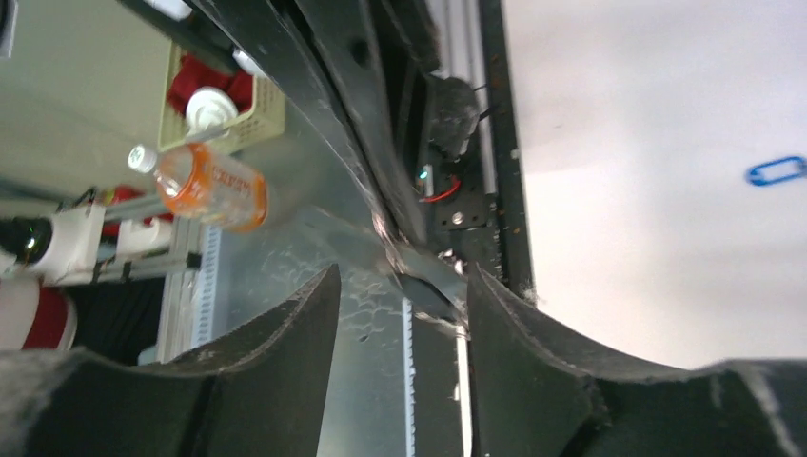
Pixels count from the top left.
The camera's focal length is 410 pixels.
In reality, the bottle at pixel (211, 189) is 9.7 centimetres wide.
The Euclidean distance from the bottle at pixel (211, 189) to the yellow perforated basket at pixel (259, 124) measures 15.7 centimetres.
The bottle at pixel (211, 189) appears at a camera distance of 55.0 centimetres.
